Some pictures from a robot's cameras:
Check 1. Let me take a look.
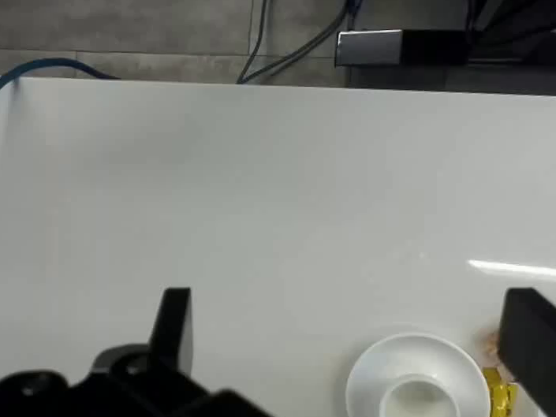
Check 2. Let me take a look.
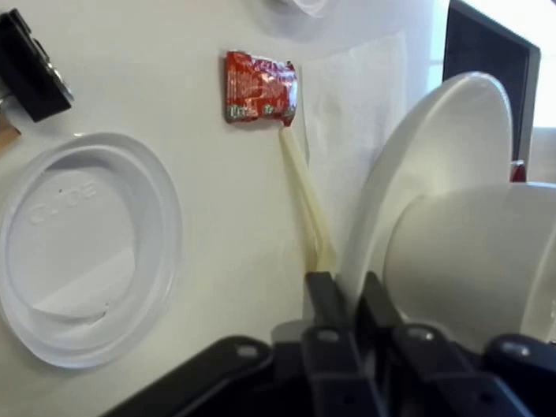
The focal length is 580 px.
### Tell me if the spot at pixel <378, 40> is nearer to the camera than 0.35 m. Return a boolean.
false

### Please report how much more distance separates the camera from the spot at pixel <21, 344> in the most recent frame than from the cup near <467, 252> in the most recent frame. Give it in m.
0.029

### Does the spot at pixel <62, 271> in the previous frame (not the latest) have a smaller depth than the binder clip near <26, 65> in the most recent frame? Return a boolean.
false

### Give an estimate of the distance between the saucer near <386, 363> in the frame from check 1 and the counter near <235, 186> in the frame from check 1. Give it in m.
0.210

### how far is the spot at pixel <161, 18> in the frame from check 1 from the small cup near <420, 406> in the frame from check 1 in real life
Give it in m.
1.104

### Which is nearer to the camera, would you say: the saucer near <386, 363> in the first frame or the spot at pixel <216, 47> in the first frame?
saucer near <386, 363> in the first frame

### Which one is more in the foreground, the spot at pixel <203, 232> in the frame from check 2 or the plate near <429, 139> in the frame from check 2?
plate near <429, 139> in the frame from check 2

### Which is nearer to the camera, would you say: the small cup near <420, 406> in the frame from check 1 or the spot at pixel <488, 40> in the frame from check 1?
small cup near <420, 406> in the frame from check 1

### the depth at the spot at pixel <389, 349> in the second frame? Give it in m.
0.129

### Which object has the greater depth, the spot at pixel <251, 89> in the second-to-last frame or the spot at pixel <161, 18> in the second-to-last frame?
spot at pixel <161, 18> in the second-to-last frame

